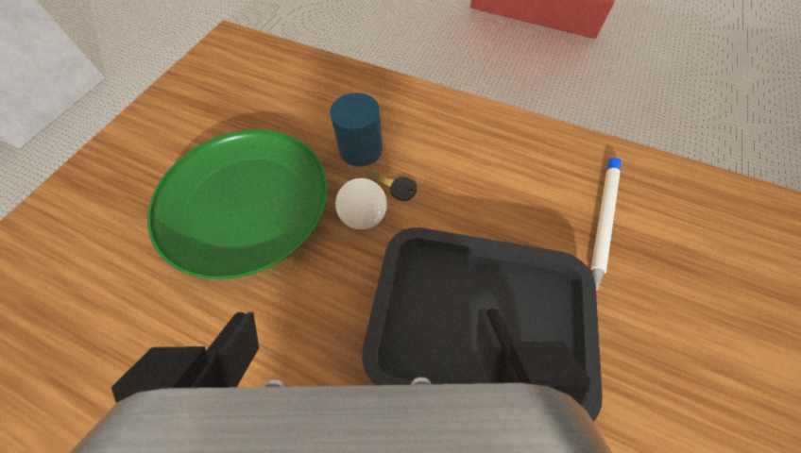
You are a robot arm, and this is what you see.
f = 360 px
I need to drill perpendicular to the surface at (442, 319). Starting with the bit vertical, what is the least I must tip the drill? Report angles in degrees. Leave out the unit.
0
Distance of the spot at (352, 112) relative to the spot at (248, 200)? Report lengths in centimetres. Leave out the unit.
11
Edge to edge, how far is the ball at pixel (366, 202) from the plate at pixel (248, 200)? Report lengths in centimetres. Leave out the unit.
1
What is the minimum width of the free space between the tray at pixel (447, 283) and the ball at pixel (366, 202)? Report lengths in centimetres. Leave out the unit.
2
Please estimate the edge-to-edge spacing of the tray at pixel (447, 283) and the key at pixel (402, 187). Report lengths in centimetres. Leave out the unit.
4
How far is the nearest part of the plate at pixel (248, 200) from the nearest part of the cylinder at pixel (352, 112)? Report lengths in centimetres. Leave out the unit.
2
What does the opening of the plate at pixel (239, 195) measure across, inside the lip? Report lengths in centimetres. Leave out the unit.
14
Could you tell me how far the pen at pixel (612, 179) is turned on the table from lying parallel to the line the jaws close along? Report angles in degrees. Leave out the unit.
67
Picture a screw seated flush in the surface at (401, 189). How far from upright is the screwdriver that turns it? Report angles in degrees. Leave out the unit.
0
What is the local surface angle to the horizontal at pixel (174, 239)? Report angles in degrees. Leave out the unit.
24
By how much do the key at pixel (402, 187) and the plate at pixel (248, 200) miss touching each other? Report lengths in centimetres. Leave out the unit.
4
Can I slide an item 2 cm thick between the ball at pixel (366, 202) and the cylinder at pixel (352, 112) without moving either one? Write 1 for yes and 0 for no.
1
